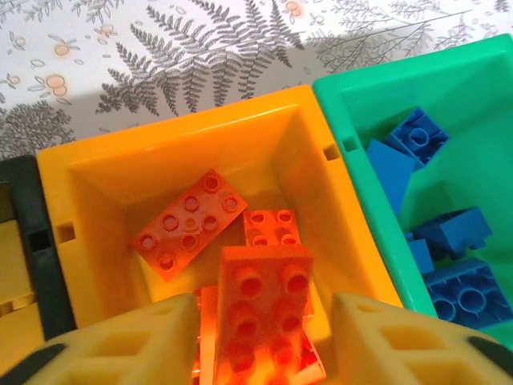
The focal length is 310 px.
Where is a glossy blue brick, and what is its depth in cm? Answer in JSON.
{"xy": [419, 138], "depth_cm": 21.3}
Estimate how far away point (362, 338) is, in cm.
6.7
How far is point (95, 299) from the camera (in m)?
0.11
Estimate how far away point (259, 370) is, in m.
0.11
